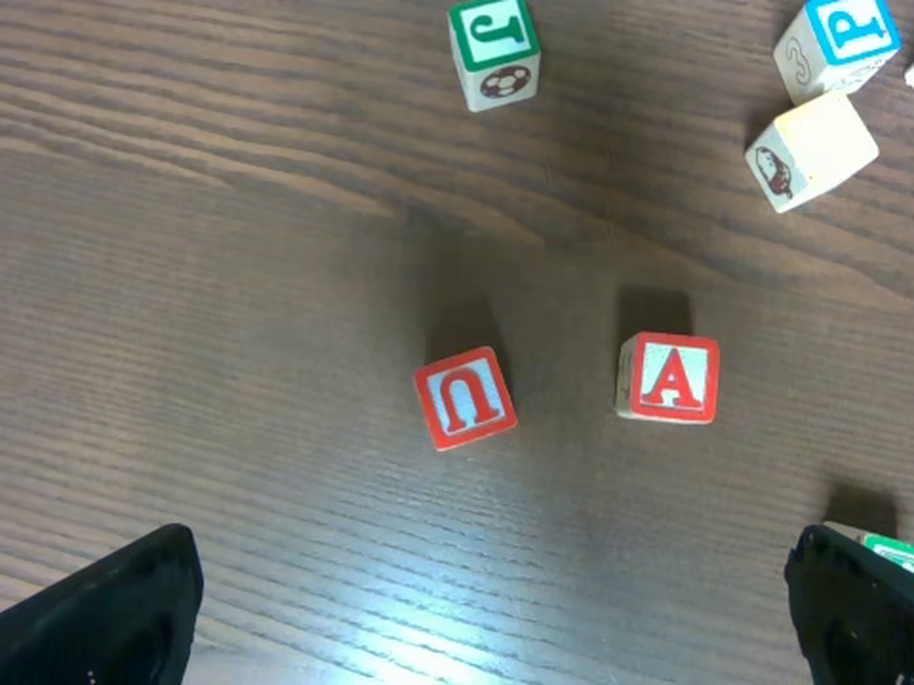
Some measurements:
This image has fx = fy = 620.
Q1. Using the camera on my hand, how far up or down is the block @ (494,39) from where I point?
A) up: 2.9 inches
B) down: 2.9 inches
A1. A)

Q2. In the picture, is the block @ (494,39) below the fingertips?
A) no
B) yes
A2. A)

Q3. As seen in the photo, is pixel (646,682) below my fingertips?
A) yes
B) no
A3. A)

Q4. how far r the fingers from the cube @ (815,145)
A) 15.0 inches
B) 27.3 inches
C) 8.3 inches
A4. C)

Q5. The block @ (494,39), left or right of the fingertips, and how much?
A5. right: 0.1 inches

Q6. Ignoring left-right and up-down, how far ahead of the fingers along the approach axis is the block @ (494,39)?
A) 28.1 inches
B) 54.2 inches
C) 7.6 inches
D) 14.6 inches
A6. C)

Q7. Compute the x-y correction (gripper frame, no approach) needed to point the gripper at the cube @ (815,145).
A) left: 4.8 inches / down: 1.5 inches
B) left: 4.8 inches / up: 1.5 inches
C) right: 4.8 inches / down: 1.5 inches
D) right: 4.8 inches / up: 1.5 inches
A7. D)

